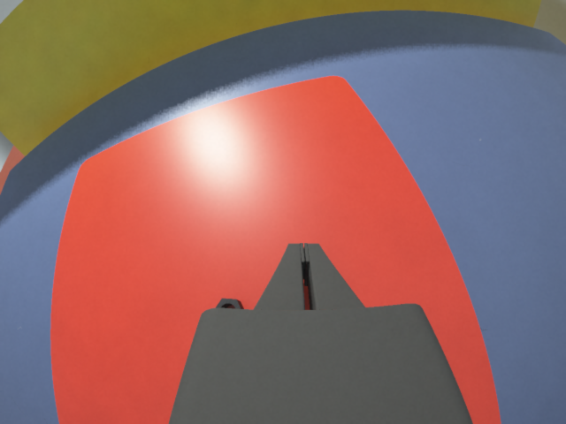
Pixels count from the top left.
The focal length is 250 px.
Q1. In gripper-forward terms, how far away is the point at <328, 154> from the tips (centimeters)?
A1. 7.7 cm

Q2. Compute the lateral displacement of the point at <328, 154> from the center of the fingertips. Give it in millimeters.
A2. right by 24 mm

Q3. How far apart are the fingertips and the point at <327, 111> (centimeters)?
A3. 14.3 cm

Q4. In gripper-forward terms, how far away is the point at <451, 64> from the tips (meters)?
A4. 0.201 m

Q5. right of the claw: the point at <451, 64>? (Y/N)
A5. Y

